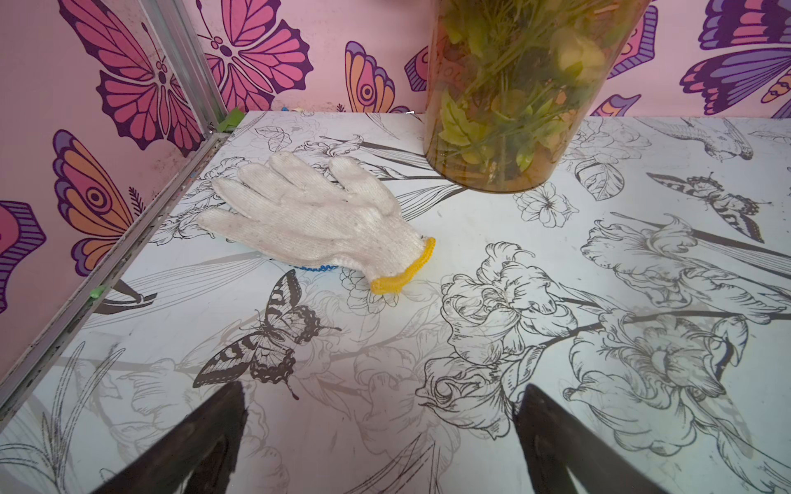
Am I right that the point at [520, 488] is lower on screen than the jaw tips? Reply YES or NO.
YES
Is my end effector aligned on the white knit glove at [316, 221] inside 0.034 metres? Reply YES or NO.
NO
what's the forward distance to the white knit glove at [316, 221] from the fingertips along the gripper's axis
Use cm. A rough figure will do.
16 centimetres
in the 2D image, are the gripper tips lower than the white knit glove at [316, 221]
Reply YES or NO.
YES
